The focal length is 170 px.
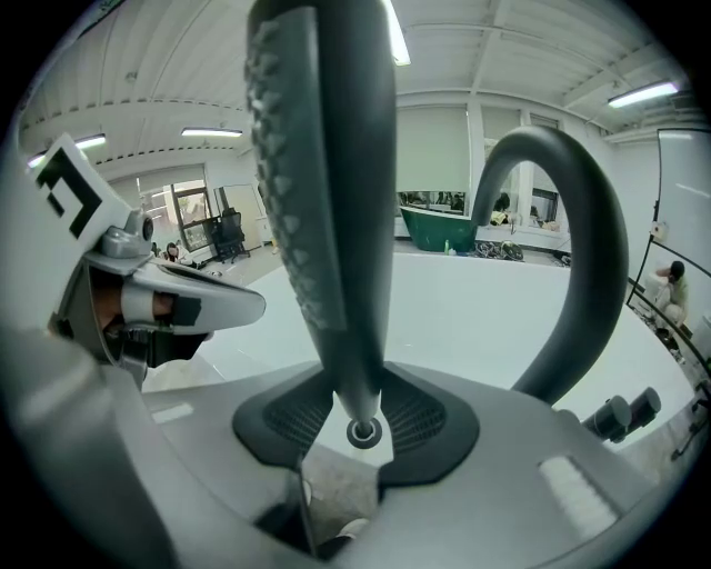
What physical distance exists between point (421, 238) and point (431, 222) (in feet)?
0.971

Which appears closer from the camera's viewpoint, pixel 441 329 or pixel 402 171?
pixel 441 329

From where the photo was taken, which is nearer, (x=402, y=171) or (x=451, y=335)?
(x=451, y=335)

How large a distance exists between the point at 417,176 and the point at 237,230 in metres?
3.809

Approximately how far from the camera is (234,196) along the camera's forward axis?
135.08 inches

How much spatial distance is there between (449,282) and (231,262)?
3.838 metres

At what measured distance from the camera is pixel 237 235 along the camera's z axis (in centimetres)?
314.6

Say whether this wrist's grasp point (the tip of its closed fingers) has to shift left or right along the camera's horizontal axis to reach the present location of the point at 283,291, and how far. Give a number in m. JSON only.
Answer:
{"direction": "left", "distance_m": 0.272}

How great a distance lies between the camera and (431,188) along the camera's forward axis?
8.612 ft

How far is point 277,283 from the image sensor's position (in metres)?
0.622

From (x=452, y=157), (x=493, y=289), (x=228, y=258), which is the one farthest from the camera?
(x=228, y=258)

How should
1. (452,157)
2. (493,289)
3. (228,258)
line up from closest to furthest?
(493,289) → (452,157) → (228,258)

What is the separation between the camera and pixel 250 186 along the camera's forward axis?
3740 mm

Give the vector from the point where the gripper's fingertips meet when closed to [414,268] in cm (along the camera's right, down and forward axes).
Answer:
(25.7, -11.1, 61.5)

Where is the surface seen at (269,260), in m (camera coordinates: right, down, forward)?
(-1.612, -0.376, 2.818)

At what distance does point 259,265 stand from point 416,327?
2805 millimetres

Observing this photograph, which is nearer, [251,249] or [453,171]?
[453,171]

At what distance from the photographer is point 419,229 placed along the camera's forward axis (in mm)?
2325

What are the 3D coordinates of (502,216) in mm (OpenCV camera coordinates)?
(2391, -1083, 2175)

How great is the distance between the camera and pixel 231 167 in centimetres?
339.3

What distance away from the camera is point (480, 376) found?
0.569 m

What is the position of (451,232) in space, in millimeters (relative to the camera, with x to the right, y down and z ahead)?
(1303, -680, 2130)

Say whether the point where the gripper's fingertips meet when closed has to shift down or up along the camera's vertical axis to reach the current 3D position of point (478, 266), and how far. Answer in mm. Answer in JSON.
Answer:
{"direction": "up", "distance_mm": 117}

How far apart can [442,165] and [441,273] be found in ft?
9.184

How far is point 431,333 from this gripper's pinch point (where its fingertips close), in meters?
0.755

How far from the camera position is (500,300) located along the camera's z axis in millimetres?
593

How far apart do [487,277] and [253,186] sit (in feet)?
17.796
